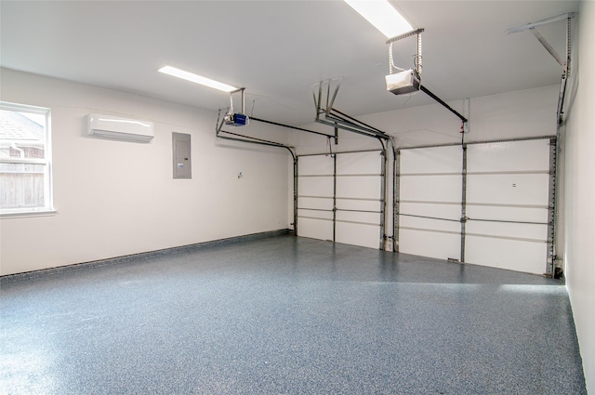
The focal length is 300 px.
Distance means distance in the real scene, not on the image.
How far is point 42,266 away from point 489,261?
6.65 m

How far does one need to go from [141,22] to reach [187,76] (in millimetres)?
1386

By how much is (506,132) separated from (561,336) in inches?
129

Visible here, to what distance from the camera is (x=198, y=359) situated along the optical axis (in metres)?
2.22

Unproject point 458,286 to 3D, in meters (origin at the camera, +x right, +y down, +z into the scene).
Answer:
(2.07, 1.14, 3.85)

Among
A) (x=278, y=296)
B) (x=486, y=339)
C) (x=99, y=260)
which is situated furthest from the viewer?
(x=99, y=260)

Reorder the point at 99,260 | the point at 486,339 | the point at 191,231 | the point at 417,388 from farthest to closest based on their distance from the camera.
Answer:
the point at 191,231 > the point at 99,260 > the point at 486,339 > the point at 417,388

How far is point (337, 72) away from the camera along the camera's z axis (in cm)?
385

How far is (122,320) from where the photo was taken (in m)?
2.86

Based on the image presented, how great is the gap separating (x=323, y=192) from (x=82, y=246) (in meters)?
4.75

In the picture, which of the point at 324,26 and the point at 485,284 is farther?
the point at 485,284

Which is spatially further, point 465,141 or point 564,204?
point 465,141

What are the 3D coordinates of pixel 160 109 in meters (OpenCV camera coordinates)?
(-2.40, -1.54, 5.25)

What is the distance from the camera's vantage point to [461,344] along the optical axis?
2.45 metres

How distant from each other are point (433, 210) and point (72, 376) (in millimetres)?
5395

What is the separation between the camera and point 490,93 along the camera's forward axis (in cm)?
476

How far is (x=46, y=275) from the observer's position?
408 centimetres

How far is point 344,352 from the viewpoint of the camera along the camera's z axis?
2.31m

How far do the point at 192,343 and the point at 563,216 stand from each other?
498 cm

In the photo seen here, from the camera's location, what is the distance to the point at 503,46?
319 centimetres

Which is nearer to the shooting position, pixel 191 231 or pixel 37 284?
pixel 37 284

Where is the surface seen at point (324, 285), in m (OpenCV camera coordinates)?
(0.35, 1.13, 3.85)

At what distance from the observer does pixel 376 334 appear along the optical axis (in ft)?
8.57
